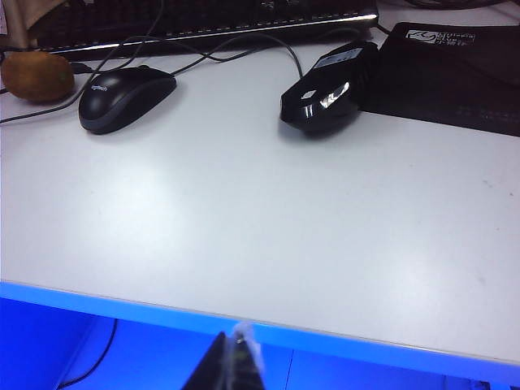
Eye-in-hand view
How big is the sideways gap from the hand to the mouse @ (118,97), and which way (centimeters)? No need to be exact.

Should be 13 centimeters to the left.

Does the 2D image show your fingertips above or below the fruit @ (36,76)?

In the 2D image, the fingertips are below the fruit @ (36,76).

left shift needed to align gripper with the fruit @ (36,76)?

Yes.

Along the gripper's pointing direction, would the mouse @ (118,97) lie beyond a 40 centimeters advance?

No.

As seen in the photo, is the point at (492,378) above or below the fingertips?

In the photo, the point at (492,378) is below the fingertips.

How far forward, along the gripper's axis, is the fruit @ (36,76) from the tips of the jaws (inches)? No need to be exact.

13 inches from the fingertips.

